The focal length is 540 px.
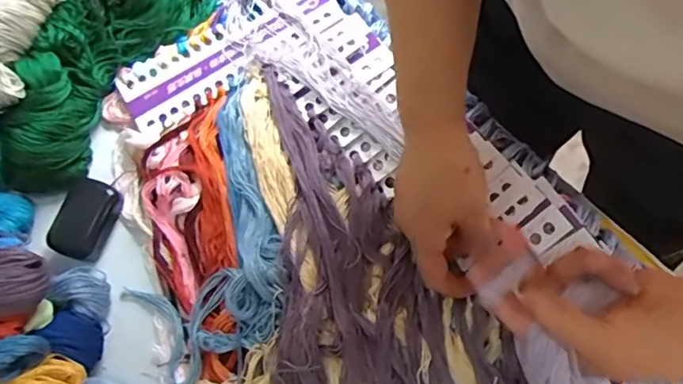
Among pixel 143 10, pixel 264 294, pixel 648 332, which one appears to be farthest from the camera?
pixel 143 10

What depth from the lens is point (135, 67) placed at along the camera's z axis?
1.923ft

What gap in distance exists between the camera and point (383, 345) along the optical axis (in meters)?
0.44

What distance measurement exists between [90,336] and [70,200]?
0.14 metres

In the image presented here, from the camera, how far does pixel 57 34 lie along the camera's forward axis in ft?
1.69

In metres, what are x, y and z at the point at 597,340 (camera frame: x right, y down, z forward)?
(0.157, 0.091, 0.331)

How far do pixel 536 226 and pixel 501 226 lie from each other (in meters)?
0.03

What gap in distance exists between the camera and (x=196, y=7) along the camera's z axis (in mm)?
604

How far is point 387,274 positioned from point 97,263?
0.942 ft

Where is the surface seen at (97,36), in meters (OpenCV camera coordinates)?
(-0.251, -0.160, 0.556)

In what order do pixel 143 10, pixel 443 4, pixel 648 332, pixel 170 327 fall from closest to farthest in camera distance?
pixel 648 332
pixel 443 4
pixel 170 327
pixel 143 10

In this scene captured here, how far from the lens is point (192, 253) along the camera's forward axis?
0.52m

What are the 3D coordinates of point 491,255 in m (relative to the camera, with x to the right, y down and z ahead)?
(0.128, 0.054, 0.459)

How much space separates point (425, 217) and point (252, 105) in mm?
221

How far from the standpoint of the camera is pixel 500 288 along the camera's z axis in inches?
14.46

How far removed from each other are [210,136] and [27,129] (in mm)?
165

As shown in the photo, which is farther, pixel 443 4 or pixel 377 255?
pixel 377 255

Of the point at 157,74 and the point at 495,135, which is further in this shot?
the point at 157,74

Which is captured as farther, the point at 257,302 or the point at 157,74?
the point at 157,74

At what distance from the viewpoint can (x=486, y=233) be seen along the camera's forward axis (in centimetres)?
46.5

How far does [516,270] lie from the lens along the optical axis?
36.8cm

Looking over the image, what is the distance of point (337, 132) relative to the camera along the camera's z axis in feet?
1.73
